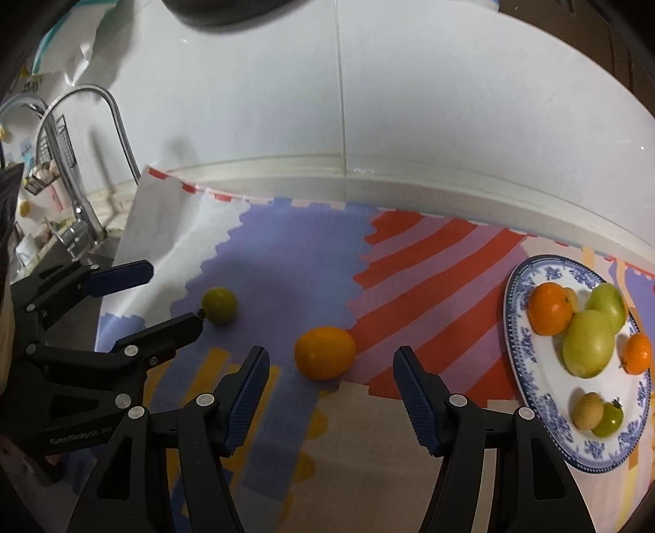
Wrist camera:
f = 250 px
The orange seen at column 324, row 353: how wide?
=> 3.5cm
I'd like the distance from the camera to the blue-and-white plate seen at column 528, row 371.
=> 11.9cm
